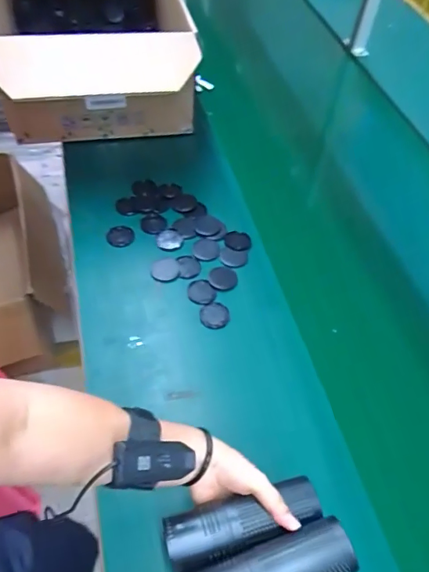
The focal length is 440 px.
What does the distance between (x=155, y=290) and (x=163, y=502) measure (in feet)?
1.131

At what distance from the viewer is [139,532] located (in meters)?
0.514

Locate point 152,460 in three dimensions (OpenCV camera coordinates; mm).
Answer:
(-52, 147, 358)

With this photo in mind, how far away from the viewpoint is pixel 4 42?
835 mm

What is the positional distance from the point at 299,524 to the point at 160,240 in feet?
1.785

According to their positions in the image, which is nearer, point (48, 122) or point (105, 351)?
point (105, 351)

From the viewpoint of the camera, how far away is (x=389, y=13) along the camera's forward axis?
1587 mm

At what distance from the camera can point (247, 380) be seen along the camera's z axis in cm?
64.9

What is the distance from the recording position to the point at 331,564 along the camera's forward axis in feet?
1.310

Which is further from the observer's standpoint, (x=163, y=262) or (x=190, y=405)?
(x=163, y=262)

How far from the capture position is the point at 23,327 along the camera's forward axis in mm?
1214

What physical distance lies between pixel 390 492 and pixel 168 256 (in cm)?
71.7

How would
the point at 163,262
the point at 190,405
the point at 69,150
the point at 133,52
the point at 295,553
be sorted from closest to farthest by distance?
the point at 295,553
the point at 190,405
the point at 163,262
the point at 133,52
the point at 69,150

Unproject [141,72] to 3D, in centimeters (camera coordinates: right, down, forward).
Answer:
(-15.2, -43.4, 94.2)

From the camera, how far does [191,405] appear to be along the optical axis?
636mm

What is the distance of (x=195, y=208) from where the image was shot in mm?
884

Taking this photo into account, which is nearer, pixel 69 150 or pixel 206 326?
pixel 206 326

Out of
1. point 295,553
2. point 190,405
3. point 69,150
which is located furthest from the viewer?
point 69,150

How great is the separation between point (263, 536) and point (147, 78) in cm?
89.0

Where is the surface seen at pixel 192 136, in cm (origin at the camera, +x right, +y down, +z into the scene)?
(-5.2, -33.3, 103.2)

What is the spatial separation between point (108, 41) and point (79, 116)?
0.554ft

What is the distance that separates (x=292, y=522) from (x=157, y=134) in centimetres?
85.5

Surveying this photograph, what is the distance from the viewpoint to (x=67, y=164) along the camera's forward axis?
3.337ft
